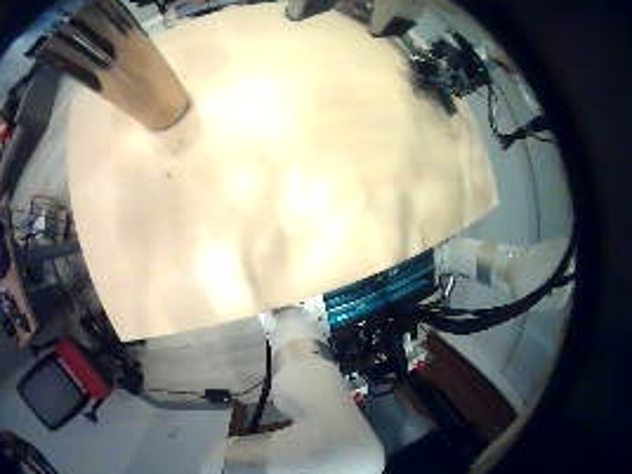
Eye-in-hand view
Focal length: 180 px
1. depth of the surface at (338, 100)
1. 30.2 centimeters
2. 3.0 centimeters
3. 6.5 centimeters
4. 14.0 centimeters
1
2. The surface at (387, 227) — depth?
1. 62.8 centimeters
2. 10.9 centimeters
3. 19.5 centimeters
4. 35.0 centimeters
4
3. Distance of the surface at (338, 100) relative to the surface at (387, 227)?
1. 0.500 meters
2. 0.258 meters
2
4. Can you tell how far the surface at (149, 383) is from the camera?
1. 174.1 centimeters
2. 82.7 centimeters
2
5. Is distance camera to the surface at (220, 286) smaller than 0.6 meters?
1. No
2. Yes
2
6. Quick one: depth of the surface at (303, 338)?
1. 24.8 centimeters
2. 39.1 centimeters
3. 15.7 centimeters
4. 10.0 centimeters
1
